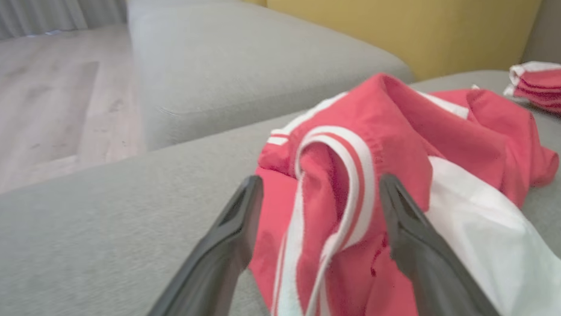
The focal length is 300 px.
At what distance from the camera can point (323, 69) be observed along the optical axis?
575 millimetres

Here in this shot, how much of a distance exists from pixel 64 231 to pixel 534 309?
0.289 metres

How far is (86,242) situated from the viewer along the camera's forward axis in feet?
0.689

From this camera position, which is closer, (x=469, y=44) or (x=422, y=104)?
(x=422, y=104)

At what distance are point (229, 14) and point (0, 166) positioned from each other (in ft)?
2.981

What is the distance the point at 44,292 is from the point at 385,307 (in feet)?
0.622

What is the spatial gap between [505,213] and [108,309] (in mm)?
215

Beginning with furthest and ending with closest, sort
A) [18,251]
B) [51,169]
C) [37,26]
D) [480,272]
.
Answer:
[37,26], [51,169], [18,251], [480,272]

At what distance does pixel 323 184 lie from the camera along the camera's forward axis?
0.114 meters

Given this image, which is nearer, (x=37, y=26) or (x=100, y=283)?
(x=100, y=283)

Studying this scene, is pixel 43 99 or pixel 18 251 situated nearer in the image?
pixel 18 251

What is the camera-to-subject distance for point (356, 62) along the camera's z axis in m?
0.609

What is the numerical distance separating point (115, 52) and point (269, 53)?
76.75 inches

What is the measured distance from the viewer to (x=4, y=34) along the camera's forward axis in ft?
9.011

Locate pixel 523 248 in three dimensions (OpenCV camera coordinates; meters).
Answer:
(0.114, 0.043, 0.123)

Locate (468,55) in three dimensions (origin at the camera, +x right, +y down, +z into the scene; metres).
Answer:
(0.418, -0.229, 0.606)

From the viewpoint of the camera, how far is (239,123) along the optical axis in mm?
506

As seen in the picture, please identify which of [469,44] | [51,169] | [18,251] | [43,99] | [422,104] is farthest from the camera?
[43,99]

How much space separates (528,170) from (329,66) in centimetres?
44.7

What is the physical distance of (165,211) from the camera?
0.746 feet

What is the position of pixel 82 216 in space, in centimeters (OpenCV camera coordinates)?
(-14.7, 4.3, 23.6)

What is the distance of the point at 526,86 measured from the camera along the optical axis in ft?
1.032

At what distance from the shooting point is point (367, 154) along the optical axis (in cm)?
11.2
